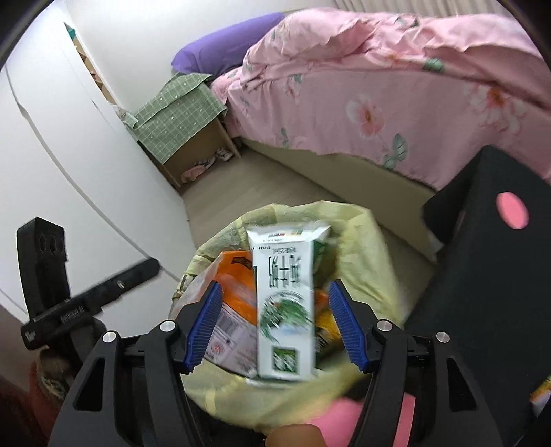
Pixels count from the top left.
Query: Tell me the distance between the camera and pixel (322, 404).
Result: Approximately 0.097 m.
Query: Find the distance between pixel (268, 350) and pixel (122, 122).
Result: About 1.602 m apart.
Query: Does the camera see pixel (456, 203) from a shorter distance than pixel (268, 350)?
Result: no
Query: Estimate how far pixel (155, 344) lies from pixel (322, 404) in the physical scene.
Result: Around 0.105 m.
Query: What's the distance to pixel (433, 124) from the camera position?
Result: Pixel (433, 124) sits about 0.272 m away.
Query: Does pixel (122, 122) fall at a range of less than 2.2 m from the camera?
Result: yes
Query: How much distance separates the camera from pixel (155, 344)?
Result: Roughly 0.060 m from the viewpoint.
